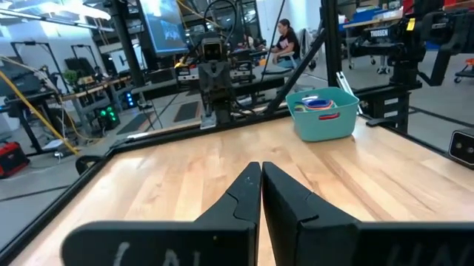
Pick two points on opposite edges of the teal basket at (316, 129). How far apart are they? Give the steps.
Actual size ≈ 13.7 cm
Edge pixels: (293, 119), (357, 108)
Apparent size = sqrt((357 - 293)^2 + (119 - 108)^2) = 65 px
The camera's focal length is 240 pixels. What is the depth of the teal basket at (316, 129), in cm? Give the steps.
Distance from the camera = focal length * actual size / apparent size = 240 * 13.7 / 65 = 50.6 cm
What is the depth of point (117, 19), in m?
1.074
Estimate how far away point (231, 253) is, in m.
0.036
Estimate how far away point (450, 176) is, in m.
0.356
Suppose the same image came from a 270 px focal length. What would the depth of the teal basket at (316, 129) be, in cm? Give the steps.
Distance from the camera = focal length * actual size / apparent size = 270 * 13.7 / 65 = 56.9 cm
